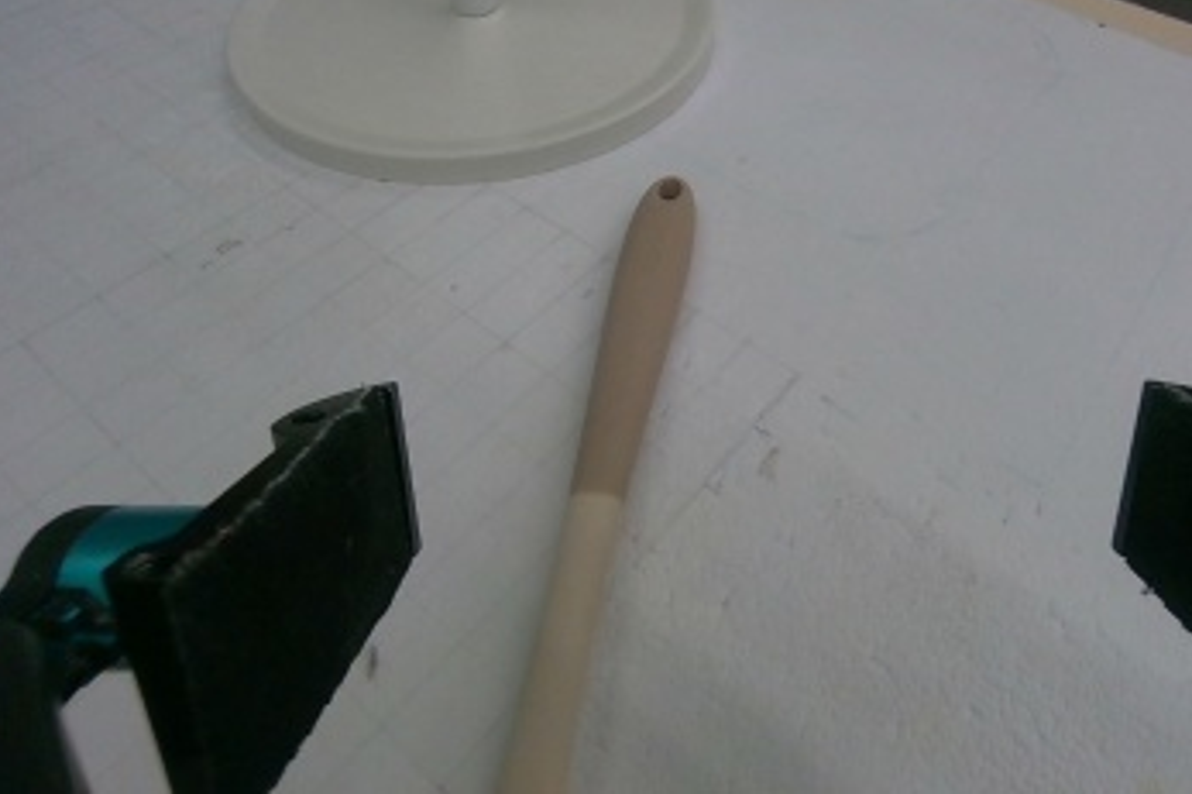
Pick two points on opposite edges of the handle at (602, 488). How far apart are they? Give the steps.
Real size ≈ 1.5 cm
Endpoints: (570, 481), (627, 494)
Size in pixels = √((627 - 570)² + (494 - 481)²) = 58 px
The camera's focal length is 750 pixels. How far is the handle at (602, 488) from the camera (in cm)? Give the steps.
Depth = focal length · real size / size in pixels = 750 · 1.5 / 58 = 19.4 cm
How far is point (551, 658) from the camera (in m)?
0.162
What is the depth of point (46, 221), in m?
0.255
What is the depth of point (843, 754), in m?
0.157
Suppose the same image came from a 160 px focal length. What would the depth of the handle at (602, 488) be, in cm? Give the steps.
Depth = focal length · real size / size in pixels = 160 · 1.5 / 58 = 4.1 cm
